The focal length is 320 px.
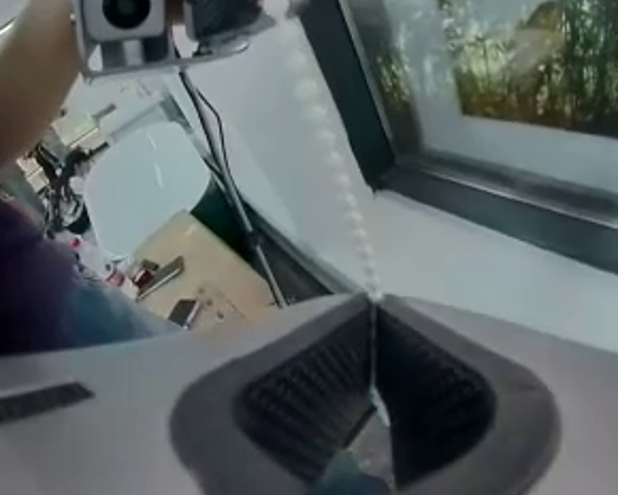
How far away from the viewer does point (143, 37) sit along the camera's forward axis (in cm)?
10.6

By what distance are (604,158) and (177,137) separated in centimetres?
178.2

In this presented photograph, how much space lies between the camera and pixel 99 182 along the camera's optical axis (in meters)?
1.595

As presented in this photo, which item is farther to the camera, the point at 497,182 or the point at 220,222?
the point at 220,222

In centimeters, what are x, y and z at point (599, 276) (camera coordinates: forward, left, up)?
(48.0, -53.8, -9.7)

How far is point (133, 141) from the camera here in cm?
177.7

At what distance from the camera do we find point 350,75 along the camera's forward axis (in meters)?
0.707

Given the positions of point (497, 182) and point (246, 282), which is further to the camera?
point (246, 282)

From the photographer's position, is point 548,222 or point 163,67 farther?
point 548,222

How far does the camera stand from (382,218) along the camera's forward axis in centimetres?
86.1

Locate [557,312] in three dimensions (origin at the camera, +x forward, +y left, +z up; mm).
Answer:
(508, -443, -152)

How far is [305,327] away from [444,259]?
0.673m

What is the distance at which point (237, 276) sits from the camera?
0.868m

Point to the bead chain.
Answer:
(350, 199)

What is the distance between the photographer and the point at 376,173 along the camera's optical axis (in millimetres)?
909

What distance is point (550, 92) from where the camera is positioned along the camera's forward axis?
48.3cm

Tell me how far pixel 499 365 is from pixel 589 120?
693mm

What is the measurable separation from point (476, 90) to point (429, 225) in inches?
14.03
